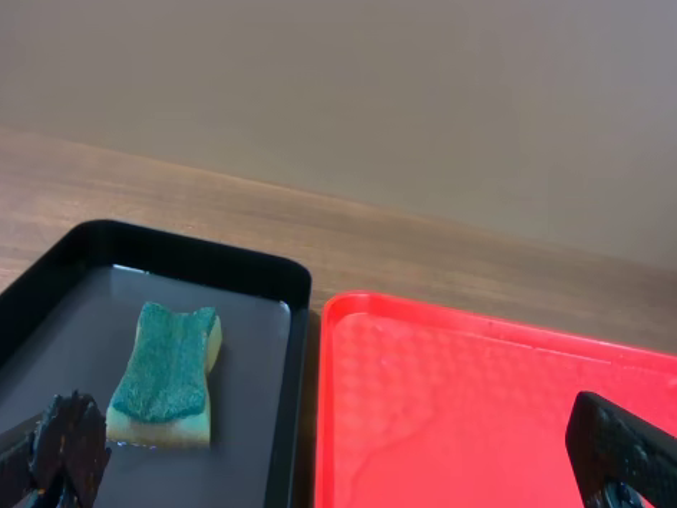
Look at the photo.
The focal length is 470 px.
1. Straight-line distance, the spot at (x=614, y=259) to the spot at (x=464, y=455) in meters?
around 0.521 meters
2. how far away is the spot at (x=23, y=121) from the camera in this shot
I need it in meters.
around 0.554 meters
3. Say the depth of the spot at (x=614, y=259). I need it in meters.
around 0.692 meters
